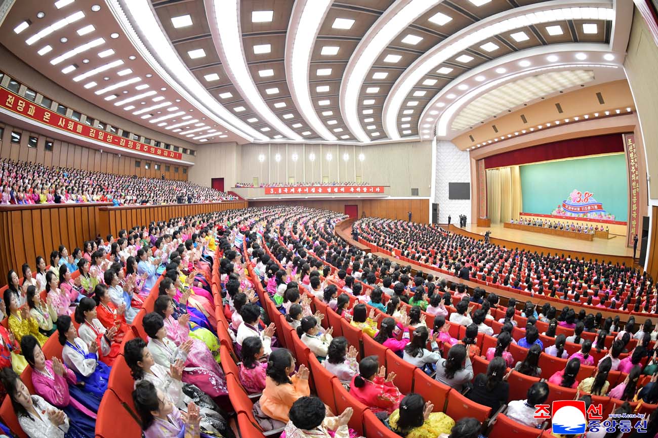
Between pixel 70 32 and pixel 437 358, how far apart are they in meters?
9.67

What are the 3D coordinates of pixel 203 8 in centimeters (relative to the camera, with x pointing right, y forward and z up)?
(-258, 690, 434)

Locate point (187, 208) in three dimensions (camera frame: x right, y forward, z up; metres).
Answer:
(-4.94, 11.67, 0.36)

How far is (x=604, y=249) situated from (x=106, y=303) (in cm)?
1393

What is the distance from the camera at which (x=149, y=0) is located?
6.57 metres

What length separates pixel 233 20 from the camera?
7.43 metres

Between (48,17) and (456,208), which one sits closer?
(48,17)

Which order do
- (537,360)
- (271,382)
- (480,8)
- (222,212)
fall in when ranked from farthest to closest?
1. (222,212)
2. (480,8)
3. (537,360)
4. (271,382)

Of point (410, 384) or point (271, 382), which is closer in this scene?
point (271, 382)

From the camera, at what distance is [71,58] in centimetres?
882

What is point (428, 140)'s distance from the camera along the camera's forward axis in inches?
794

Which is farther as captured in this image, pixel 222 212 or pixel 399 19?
pixel 222 212

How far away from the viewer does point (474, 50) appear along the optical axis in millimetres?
8719

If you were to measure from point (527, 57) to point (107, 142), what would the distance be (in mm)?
15061

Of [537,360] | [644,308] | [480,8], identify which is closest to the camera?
[537,360]

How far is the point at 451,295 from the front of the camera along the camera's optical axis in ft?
16.0

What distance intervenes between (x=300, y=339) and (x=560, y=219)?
1838 centimetres

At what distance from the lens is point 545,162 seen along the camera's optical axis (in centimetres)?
1734

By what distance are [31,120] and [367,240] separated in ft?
34.8

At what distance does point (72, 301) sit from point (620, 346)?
4731mm

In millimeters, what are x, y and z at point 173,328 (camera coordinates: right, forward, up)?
(-1029, 2223, -727)

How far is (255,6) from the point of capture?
6.87 meters

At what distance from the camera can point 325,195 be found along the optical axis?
808 inches
